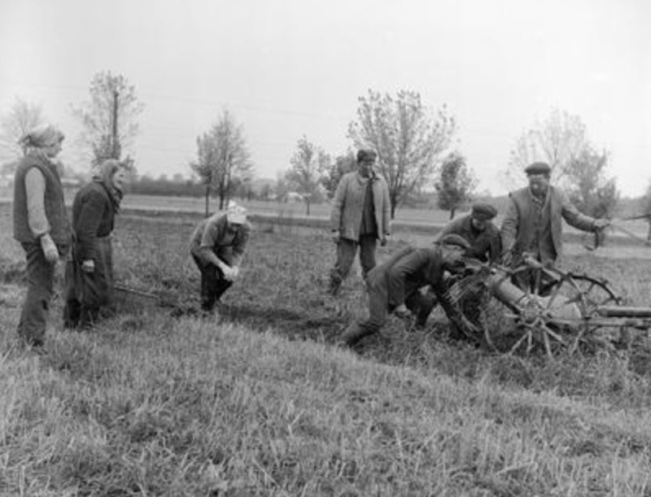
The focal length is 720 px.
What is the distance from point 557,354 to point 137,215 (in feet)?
83.6

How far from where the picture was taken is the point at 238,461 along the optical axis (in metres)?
3.18

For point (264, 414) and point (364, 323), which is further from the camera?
point (364, 323)

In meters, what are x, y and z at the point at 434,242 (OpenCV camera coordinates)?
(0.93, -0.05, 6.19)

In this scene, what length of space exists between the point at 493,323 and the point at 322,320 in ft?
5.40

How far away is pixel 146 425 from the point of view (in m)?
3.52

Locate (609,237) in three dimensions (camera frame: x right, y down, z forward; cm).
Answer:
(1313, -53, 3338)

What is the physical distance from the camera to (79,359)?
4.69m

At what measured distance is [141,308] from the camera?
693cm

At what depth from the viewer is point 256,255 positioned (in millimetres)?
12312

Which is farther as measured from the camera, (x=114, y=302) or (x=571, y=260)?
(x=571, y=260)

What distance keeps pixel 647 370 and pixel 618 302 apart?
29.1 inches

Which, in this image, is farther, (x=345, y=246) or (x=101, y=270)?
(x=345, y=246)

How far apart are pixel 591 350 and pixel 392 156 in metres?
22.5

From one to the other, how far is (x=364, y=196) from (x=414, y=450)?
4952 millimetres

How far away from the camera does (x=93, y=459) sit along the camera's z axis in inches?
123

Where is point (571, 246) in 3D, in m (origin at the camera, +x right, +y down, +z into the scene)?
(8.42, -0.08, 24.67)

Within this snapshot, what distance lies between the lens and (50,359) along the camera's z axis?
15.4 ft

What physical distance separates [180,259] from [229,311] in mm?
3293

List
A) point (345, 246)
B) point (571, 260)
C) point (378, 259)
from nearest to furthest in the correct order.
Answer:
point (345, 246)
point (378, 259)
point (571, 260)

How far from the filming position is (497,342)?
6.30m

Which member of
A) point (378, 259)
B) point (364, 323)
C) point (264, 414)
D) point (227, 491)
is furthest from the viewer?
point (378, 259)

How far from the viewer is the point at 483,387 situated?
15.7 feet
